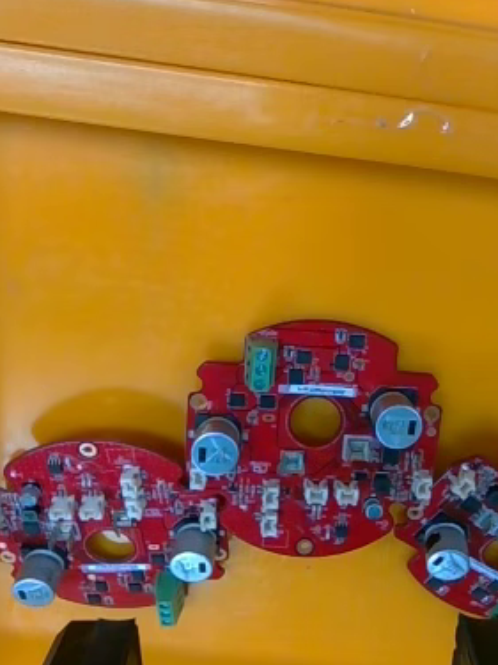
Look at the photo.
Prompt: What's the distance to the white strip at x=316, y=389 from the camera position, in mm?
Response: Approximately 250mm.

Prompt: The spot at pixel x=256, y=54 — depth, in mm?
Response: Close to 155mm.

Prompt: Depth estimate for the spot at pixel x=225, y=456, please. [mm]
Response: Roughly 239mm.

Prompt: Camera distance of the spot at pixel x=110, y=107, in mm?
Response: It's roughly 162mm from the lens.

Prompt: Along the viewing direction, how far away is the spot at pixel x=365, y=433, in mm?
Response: Somewhere near 253mm.

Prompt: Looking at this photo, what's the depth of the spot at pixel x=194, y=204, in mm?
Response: Depth: 234mm.

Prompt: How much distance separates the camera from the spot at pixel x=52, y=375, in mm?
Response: It's roughly 263mm from the lens.

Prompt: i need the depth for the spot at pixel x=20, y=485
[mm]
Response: It's about 266mm away.

